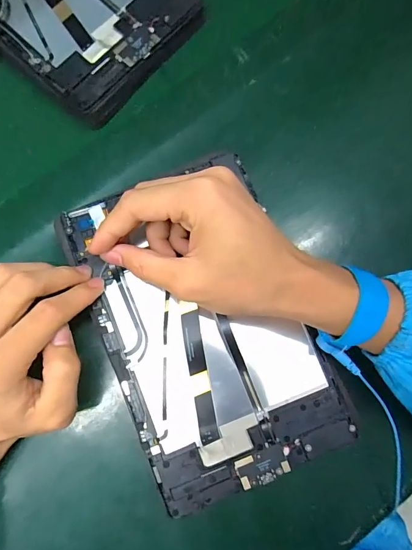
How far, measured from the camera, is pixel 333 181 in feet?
2.281

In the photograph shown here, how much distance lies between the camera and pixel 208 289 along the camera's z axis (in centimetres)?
22.1

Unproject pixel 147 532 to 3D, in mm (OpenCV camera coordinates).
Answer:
(-45, 198, 254)

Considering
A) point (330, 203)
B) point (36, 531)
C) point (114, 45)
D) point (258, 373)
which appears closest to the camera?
point (36, 531)

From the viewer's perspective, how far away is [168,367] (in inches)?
10.14

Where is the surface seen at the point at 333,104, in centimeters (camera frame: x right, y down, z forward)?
(21.6, -28.9, 63.1)

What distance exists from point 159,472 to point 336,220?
0.594 meters

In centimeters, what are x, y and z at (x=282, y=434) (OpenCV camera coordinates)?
(5.6, 11.7, 24.9)

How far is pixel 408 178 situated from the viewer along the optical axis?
0.593 m

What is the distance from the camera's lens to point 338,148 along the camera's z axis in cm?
66.4

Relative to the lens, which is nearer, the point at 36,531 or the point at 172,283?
the point at 172,283

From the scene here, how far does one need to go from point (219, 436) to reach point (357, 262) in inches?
21.90

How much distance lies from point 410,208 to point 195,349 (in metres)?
0.507

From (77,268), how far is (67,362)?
0.231 feet

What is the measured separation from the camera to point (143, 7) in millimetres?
322

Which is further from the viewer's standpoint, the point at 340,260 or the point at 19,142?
the point at 340,260

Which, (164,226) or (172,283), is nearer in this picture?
(172,283)

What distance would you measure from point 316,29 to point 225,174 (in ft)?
1.664

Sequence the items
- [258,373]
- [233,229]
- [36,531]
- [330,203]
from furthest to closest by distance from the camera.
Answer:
[330,203]
[258,373]
[36,531]
[233,229]

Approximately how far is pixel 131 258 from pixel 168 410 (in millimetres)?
114

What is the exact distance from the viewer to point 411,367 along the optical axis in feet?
0.750

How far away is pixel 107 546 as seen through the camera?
0.250 metres

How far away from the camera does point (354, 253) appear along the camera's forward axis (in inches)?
27.62
